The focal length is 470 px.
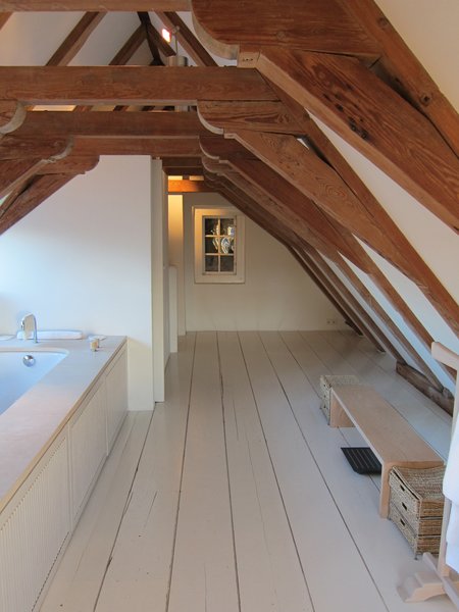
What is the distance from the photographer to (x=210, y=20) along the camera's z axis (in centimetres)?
125

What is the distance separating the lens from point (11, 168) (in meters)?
2.91

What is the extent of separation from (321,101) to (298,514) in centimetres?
210

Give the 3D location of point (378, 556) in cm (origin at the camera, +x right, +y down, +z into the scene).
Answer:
(71, 119, 223)

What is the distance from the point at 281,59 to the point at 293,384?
12.7 ft

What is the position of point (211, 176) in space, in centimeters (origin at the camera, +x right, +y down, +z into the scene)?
(-20, -145, 531)

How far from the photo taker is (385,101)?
1.35 metres

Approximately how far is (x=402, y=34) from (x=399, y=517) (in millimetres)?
2173

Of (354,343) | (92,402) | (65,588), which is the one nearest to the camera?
(65,588)

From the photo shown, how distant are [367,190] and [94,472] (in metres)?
2.19

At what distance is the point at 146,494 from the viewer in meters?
2.73

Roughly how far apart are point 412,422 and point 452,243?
237cm

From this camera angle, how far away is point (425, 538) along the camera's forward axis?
220 cm

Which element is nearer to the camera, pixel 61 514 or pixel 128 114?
pixel 61 514

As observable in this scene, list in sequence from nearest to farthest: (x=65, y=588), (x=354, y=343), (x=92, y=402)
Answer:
1. (x=65, y=588)
2. (x=92, y=402)
3. (x=354, y=343)

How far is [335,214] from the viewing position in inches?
89.5

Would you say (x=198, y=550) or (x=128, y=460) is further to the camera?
(x=128, y=460)

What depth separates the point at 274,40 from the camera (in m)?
1.28

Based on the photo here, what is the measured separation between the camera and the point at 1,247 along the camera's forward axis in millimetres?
3809

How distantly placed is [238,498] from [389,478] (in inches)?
33.3

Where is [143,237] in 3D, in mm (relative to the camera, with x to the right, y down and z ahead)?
(-709, -566, 3875)

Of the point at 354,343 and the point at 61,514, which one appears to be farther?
the point at 354,343

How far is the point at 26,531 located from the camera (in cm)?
174
